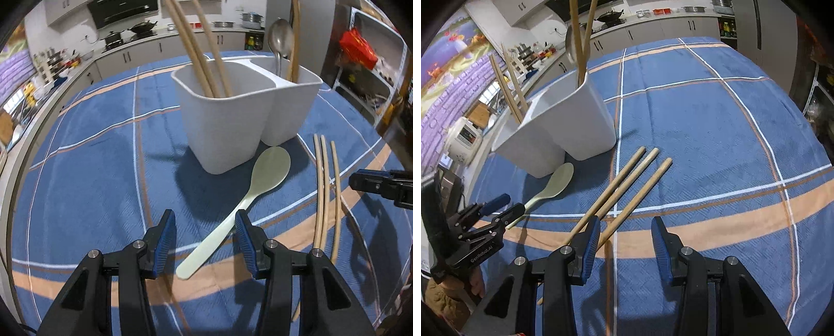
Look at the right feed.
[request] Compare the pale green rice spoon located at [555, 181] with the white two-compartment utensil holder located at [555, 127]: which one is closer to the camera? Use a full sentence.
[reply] Of the white two-compartment utensil holder located at [555, 127] and the pale green rice spoon located at [555, 181], the one nearer the lens is the white two-compartment utensil holder.
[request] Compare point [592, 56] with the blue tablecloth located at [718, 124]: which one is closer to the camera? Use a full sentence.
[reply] Of the blue tablecloth located at [718, 124] and point [592, 56], the one nearer the lens is the blue tablecloth located at [718, 124].
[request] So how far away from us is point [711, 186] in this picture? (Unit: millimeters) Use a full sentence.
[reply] Measured from the camera, point [711, 186] is 130 mm away.
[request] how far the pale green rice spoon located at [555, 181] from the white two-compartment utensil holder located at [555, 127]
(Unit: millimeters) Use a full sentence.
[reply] The estimated distance from the white two-compartment utensil holder located at [555, 127] to the pale green rice spoon located at [555, 181] is 77 mm.
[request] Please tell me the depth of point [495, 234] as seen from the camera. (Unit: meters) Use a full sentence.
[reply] From the lens, point [495, 234] is about 0.128 m away.
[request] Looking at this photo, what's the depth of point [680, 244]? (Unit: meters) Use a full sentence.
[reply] Point [680, 244] appears at a camera distance of 0.084 m.
